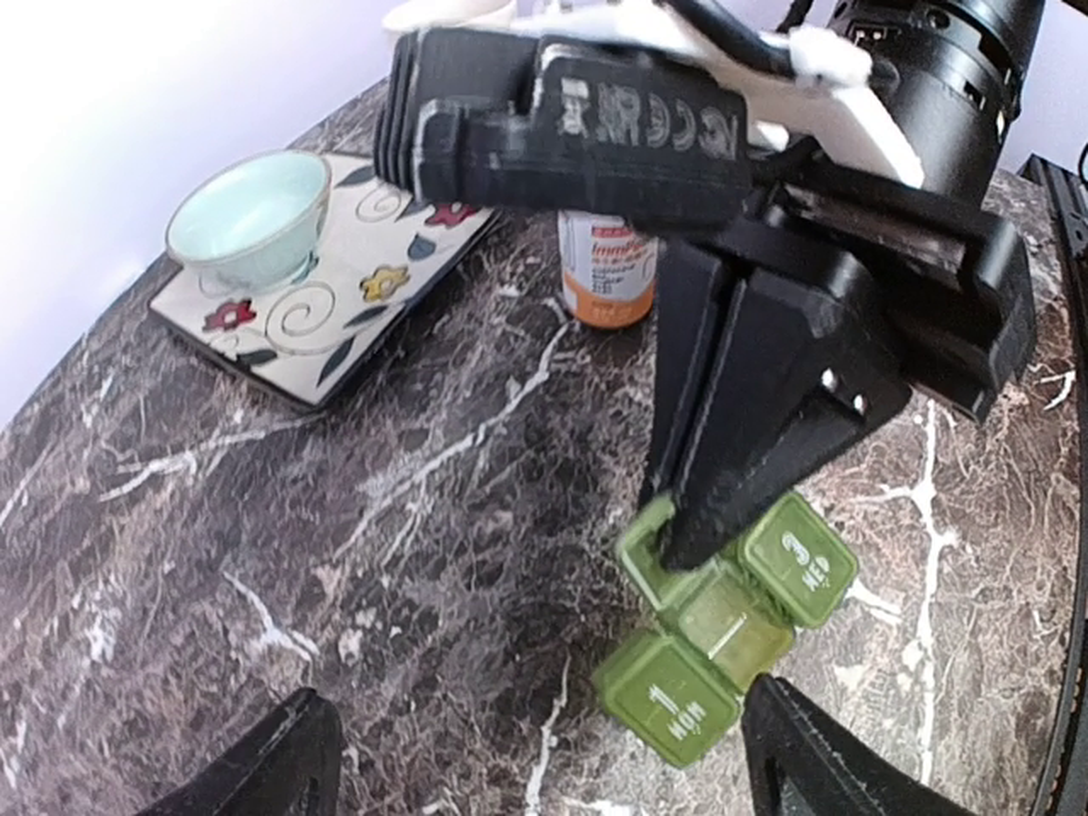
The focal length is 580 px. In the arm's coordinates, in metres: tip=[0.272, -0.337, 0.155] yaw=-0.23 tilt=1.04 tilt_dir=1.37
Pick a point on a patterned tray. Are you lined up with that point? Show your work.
Patterned tray: pixel (296, 339)
Spot straight below the gripper: (566, 749)
Offset right in the image ≈ -0.155 m
Offset up in the image ≈ 0.225 m
Image right, in the arm's axes = (cos(yaw), sin(yaw)) = (cos(-0.23), sin(-0.23)) = (0.974, -0.228)
Image up, in the arm's axes = (-sin(yaw), cos(yaw)) = (0.228, 0.974)
Move = offset right × image right + offset up × image up = -0.155 × (0.974, -0.228) + 0.225 × (0.228, 0.974) = (-0.100, 0.254) m
New position = tip + move = (0.272, -0.337) + (-0.100, 0.254) = (0.172, -0.083) m
Length of the move = √((-0.100)² + 0.254²) = 0.273 m
Lined up (within 0.02 m)? 0.273 ≥ 0.02, so no
